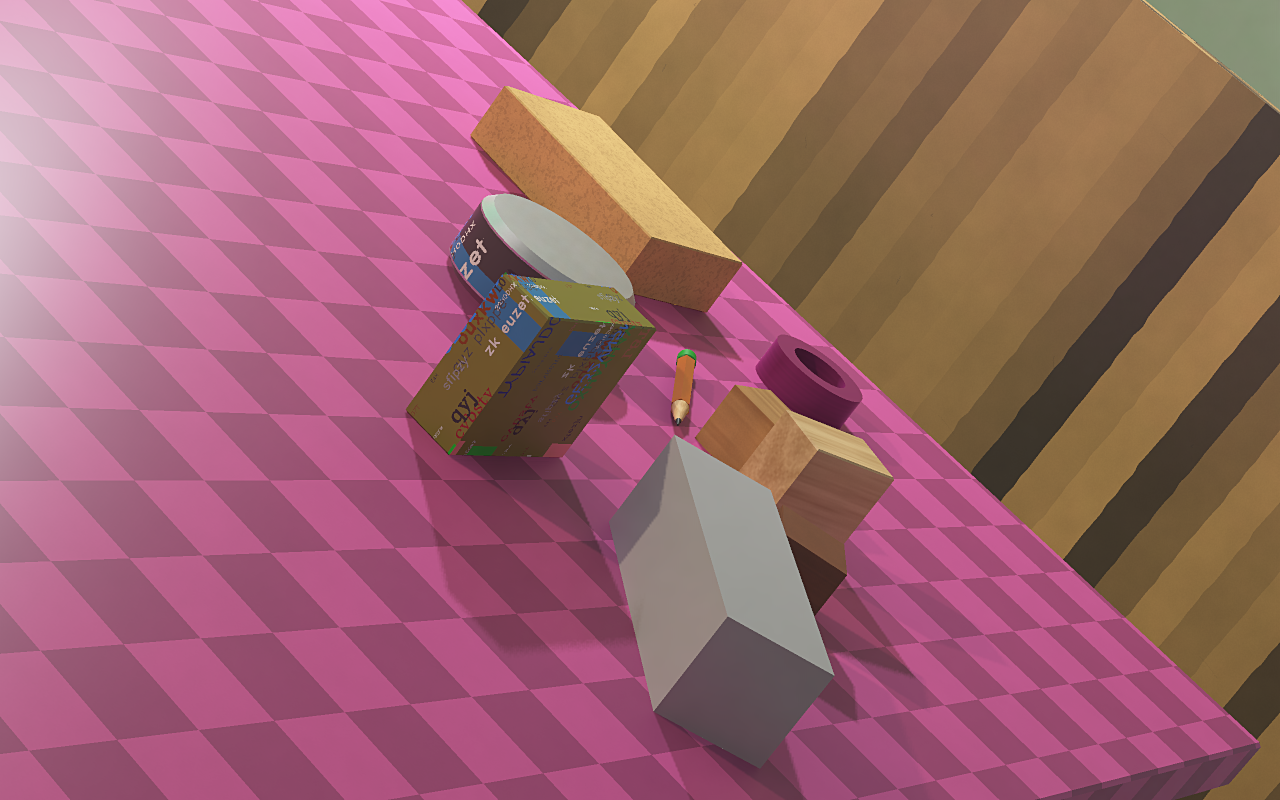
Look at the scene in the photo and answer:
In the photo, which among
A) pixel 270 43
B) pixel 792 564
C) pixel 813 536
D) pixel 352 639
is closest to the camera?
pixel 352 639

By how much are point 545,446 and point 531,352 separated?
0.08 metres

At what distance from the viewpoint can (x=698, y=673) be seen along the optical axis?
1069 mm

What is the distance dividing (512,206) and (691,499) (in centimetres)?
25.8

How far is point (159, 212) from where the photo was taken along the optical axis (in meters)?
1.18

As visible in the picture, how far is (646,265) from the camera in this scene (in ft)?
4.83

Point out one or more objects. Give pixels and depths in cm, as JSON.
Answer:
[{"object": "block", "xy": [718, 603], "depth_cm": 107.2}, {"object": "pencil", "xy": [683, 384], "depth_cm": 138.1}]

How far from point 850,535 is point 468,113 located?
0.37 meters

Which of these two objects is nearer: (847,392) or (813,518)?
(813,518)

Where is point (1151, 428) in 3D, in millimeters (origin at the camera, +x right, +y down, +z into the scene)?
(314, 18, 1815)

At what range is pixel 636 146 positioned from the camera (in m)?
2.00

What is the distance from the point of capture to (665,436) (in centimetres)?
133.4

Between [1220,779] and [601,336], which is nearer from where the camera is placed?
[601,336]

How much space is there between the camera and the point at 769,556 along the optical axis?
1139 millimetres

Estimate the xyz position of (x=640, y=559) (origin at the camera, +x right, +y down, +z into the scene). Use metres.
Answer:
(0.000, 0.062, 1.155)

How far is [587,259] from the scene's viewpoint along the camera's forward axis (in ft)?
4.45

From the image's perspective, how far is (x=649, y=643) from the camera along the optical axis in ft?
3.63

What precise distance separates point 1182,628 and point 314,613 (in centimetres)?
94.2
